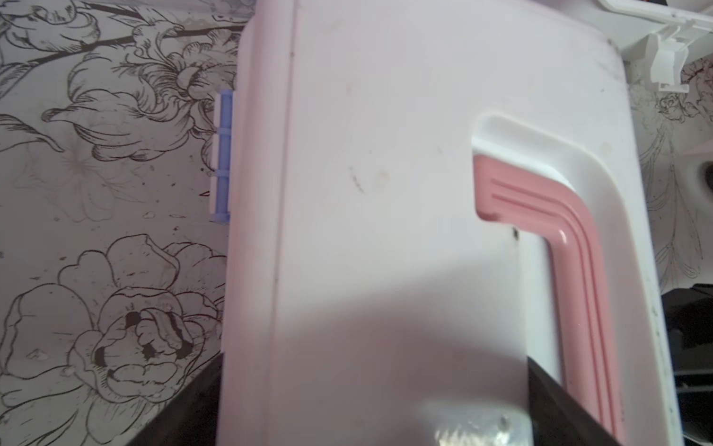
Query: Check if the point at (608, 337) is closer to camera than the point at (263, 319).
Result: nope
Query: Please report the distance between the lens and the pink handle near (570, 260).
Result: 93 millimetres
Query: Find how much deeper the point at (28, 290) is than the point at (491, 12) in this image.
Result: 69 millimetres
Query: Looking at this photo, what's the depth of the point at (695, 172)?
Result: 141 millimetres
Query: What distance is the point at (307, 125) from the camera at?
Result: 73 millimetres
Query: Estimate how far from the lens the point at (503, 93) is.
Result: 90 millimetres
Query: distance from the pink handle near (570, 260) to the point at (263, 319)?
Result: 87 millimetres
